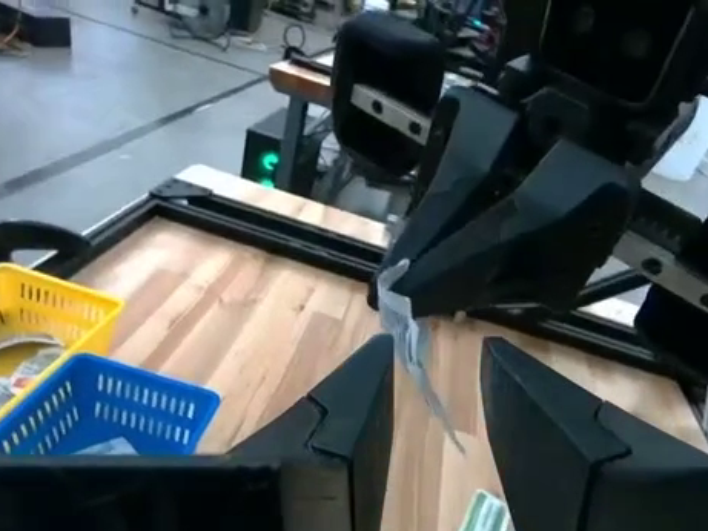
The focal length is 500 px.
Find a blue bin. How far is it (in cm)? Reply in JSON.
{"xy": [103, 401], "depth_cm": 37.4}
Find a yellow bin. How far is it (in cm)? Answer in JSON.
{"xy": [14, 301], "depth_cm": 42.4}
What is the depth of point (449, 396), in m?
0.52
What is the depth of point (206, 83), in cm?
395.1
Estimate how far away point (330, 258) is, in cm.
65.0
